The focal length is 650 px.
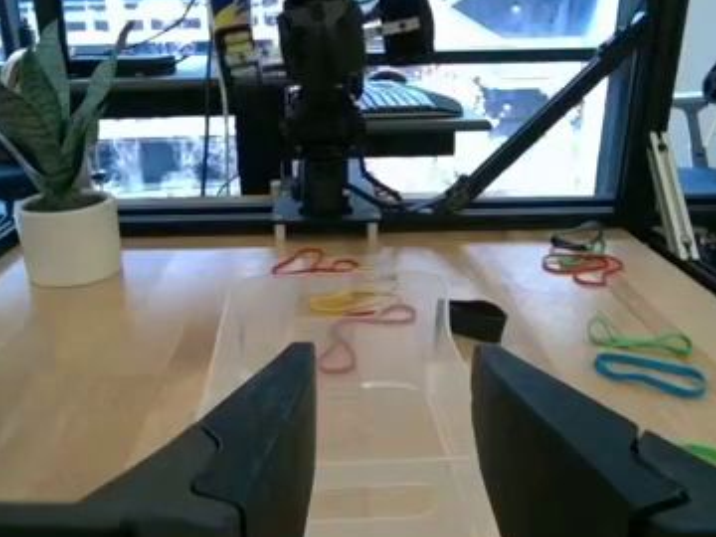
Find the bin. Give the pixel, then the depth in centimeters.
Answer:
[360,474], 35.8 centimeters

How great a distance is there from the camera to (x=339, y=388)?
1.469 feet

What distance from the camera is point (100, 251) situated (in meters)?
0.623

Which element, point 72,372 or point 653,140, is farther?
point 653,140

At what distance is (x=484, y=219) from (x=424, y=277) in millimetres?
181

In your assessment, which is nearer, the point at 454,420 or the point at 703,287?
the point at 454,420

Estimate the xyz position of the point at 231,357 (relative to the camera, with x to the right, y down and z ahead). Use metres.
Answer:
(-0.090, 0.062, 0.451)

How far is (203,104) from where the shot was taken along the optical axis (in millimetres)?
1153

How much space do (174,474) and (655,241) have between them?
29.88 inches

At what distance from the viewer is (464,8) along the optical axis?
7.296 ft

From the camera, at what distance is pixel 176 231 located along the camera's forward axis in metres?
0.760

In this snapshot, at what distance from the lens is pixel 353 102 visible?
689 millimetres

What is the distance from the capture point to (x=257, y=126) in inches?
39.15

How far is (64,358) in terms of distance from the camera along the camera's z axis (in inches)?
18.87

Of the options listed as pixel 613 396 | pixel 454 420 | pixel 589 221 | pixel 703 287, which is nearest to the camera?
pixel 454 420

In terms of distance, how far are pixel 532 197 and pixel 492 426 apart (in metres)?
0.760

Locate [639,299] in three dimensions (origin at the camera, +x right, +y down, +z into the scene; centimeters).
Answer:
(25.0, 2.7, 58.9)

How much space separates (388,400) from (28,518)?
1.327 ft
